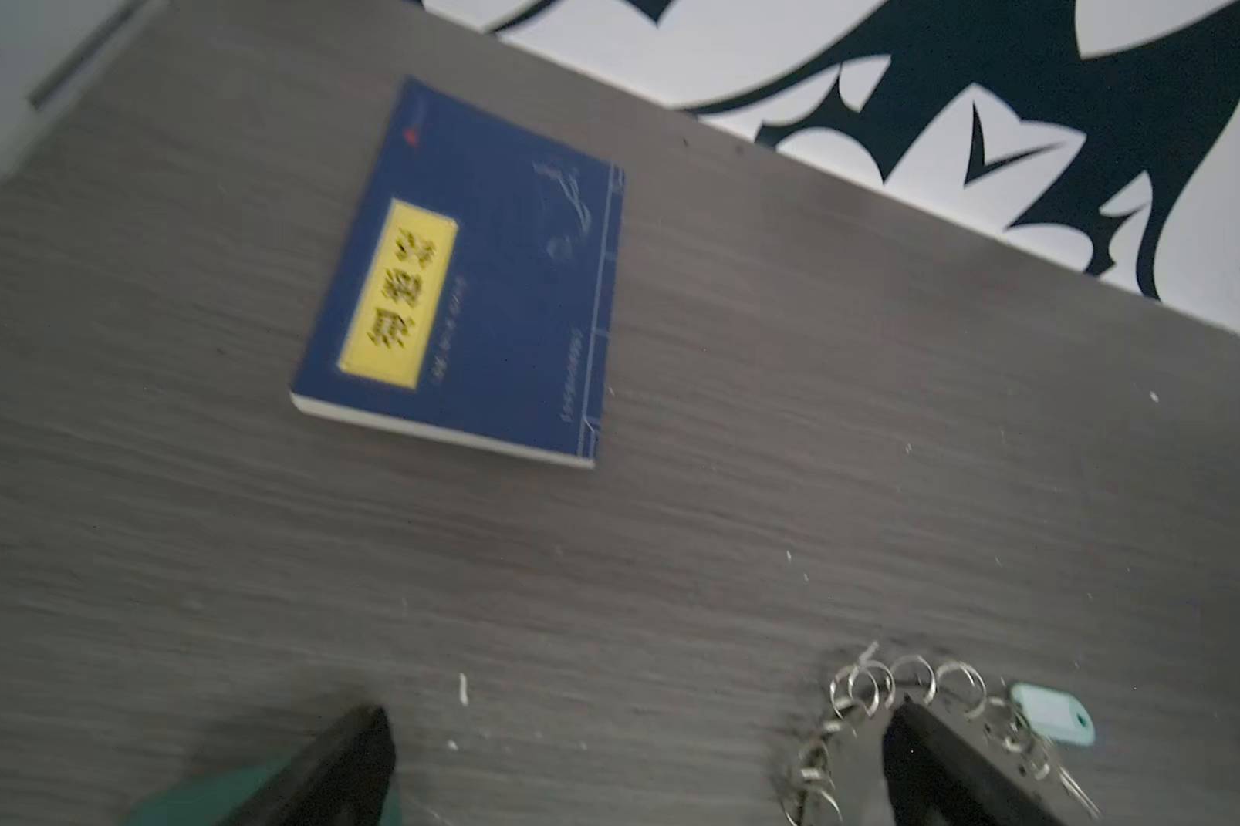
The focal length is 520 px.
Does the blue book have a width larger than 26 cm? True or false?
false
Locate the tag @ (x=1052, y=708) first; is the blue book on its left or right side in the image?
left
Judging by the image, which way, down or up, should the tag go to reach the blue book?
up
